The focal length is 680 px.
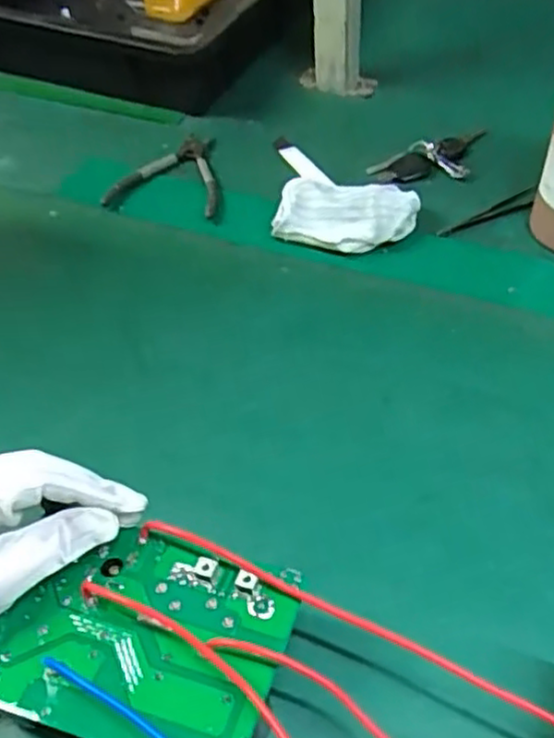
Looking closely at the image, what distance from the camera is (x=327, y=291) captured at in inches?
22.84

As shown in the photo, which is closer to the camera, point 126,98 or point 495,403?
point 495,403

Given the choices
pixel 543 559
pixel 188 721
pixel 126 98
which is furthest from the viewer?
pixel 126 98

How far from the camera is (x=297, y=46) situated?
0.847 metres

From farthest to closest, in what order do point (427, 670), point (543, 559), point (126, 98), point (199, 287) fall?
point (126, 98), point (199, 287), point (543, 559), point (427, 670)

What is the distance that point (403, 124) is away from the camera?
766mm

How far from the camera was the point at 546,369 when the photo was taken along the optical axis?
1.685 ft

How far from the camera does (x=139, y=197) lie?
68.0 cm

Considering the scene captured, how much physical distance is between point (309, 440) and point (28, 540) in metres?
0.198

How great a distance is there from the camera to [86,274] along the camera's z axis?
2.064 ft

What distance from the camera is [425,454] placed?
465 millimetres

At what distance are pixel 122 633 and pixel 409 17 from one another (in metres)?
0.950

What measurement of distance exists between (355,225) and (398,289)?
0.074m

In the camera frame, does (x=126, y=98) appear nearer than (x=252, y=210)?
No

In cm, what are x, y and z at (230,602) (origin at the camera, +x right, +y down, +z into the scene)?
(-2.4, 12.4, 35.0)

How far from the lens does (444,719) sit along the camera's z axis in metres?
0.351

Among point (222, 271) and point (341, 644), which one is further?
point (222, 271)

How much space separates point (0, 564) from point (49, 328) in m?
0.294

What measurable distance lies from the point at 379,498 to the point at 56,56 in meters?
0.582

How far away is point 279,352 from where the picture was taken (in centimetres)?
53.9

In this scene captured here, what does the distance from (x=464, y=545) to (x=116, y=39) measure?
1.944ft

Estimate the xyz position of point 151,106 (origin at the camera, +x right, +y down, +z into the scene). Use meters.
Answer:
(-0.128, -0.273, 0.771)

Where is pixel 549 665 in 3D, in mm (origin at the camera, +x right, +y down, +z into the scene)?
(159, 173, 364)
